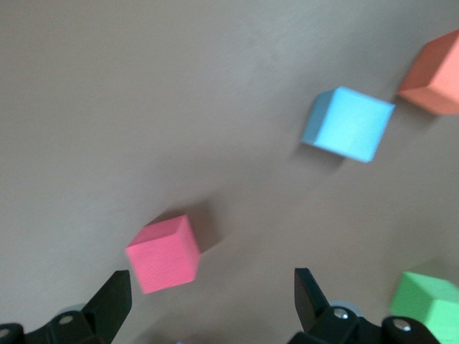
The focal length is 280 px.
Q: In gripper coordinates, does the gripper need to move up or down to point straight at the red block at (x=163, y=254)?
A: down
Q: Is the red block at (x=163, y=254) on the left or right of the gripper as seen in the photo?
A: left
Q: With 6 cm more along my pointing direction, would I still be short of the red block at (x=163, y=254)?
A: yes
